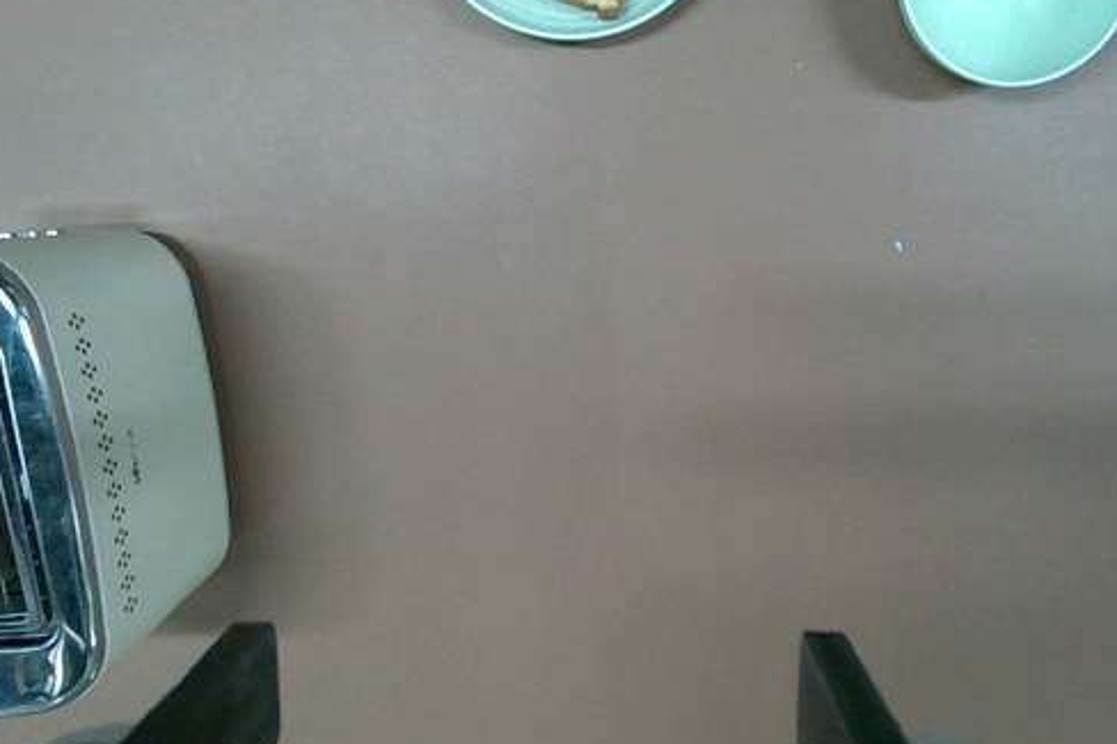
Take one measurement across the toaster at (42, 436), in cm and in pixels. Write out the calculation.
Physical size: about 26.2 cm
Edge pixels: (42, 230), (42, 710)
Size in pixels = 710 - 230 = 480 px
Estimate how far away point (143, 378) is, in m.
0.51
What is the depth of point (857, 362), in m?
0.60
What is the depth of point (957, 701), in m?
0.63
